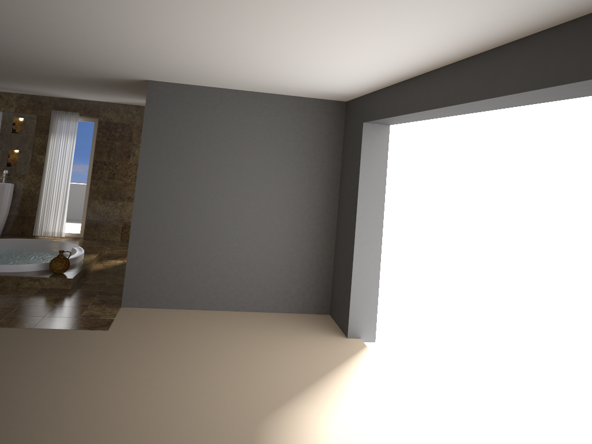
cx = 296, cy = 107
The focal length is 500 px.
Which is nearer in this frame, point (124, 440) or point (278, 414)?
point (124, 440)

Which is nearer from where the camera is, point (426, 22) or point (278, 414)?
point (426, 22)

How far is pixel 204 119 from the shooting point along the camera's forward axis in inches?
226

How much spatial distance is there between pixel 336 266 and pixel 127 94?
403 cm

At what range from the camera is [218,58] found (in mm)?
4003

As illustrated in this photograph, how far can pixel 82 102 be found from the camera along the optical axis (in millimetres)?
9155

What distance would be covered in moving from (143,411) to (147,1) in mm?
2684

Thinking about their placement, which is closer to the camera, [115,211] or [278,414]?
[278,414]

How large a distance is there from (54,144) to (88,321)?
492cm

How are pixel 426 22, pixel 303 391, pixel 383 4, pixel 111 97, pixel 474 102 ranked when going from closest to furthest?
pixel 383 4
pixel 426 22
pixel 474 102
pixel 303 391
pixel 111 97

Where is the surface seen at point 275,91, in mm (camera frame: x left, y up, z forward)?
(233, 182, 5664)

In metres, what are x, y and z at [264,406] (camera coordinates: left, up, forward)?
(0.22, -2.12, 3.53)

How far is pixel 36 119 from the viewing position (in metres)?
8.98

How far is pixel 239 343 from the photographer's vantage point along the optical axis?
4.67 m

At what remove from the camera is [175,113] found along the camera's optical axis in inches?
224

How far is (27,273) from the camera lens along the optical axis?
5980 millimetres

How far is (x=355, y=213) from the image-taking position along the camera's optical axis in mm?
5226

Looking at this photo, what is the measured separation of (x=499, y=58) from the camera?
2873 mm

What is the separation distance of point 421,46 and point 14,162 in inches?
326

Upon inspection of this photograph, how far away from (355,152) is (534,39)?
10.0ft

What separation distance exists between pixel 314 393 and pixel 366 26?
2.84 meters

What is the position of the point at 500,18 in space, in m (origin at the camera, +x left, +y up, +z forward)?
(-0.97, 0.42, 2.38)

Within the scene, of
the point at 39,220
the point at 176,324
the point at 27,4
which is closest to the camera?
the point at 27,4
